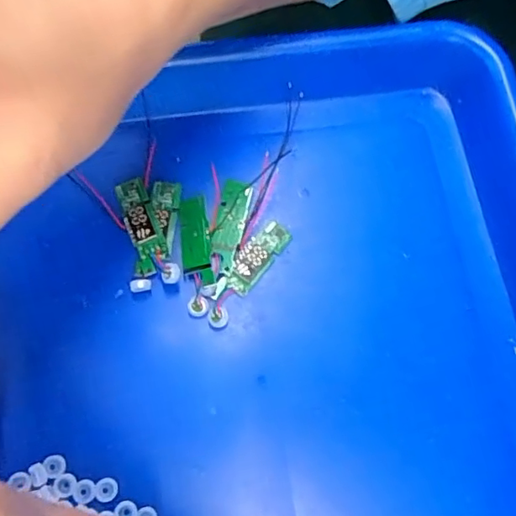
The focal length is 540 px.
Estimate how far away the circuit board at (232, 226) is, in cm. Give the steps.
Edges: (240, 182), (218, 273)
Actual size ≈ 4.0 cm
Size in the image = √((240 - 218)² + (273 - 182)²) = 94 px
Distance from the camera = focal length × actual size / size in the image = 540 × 4.0 / 94 = 23.0 cm
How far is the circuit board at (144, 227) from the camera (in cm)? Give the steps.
Edges: (131, 179), (153, 275)
Actual size ≈ 4.1 cm
Size in the image = √((153 - 131)² + (275 - 179)²) = 98 px
Distance from the camera = focal length × actual size / size in the image = 540 × 4.1 / 98 = 22.6 cm
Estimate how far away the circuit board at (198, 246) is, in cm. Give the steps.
Edges: (191, 196), (202, 286)
Actual size ≈ 3.7 cm
Size in the image = √((202 - 191)² + (286 - 196)²) = 91 px
Distance from the camera = focal length × actual size / size in the image = 540 × 3.7 / 91 = 22.0 cm
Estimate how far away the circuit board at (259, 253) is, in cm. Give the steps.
Edges: (282, 224), (229, 288)
Actual size ≈ 3.4 cm
Size in the image = √((282 - 229)² + (288 - 224)²) = 83 px
Distance from the camera = focal length × actual size / size in the image = 540 × 3.4 / 83 = 22.1 cm
